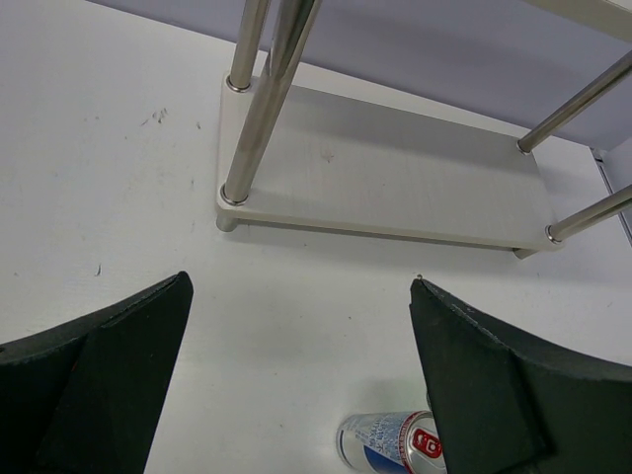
How far does the camera sit from the spot at 501,366 (cm)?
7.8 centimetres
How far does the camera sit from the blue-and-silver can at pixel 390,442 (cm)?
30.8 centimetres
How far does the camera sit from the spot at 56,51 (cm)?
47.4 centimetres
How far does the camera sit from the spot at 94,204 (cm)?
41.3 centimetres
How far does the camera sit from the spot at 541,419 (cm)?
6.4 centimetres
How far does the camera sit from the spot at 340,153 (cm)?
47.9 centimetres
How far is the spot at 222,216 from me, looking through this camera (cm)?
43.2 centimetres
How far is the blue-and-silver can at pixel 390,442 located from the spot at 56,51 (cm)?
57.4 centimetres
